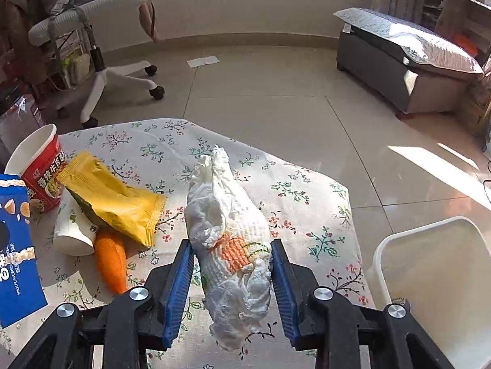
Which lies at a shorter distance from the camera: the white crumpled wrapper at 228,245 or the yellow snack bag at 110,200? The white crumpled wrapper
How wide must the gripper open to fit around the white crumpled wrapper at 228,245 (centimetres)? 3.4 cm
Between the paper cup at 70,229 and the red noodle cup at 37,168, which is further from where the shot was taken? The red noodle cup
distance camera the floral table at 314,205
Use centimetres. 28.1 cm
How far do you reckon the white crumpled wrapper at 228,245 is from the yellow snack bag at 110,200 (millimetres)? 192 mm
